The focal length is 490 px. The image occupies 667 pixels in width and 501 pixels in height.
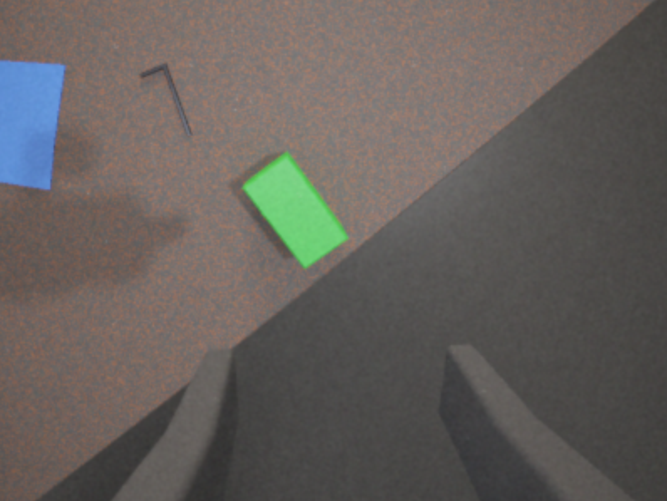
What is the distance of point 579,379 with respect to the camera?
129.1 cm

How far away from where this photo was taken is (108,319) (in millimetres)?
395

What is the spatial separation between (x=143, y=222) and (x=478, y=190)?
2.946ft

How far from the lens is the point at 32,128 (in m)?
0.342

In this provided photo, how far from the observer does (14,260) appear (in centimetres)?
37.2

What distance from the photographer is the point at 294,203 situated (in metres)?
0.341

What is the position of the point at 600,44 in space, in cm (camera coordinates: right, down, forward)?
(24.1, -18.3, 36.6)

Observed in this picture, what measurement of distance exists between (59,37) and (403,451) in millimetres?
1295

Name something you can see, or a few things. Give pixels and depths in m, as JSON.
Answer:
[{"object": "block", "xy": [295, 210], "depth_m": 0.342}, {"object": "tile", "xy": [9, 121], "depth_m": 0.338}, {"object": "hex key", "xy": [173, 92], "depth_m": 0.347}]

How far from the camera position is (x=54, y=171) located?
1.169 ft

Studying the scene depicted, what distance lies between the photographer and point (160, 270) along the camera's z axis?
38.7 centimetres

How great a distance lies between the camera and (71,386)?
410 millimetres

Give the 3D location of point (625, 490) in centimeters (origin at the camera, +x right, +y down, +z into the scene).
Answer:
(112.8, 87.9, 146.7)
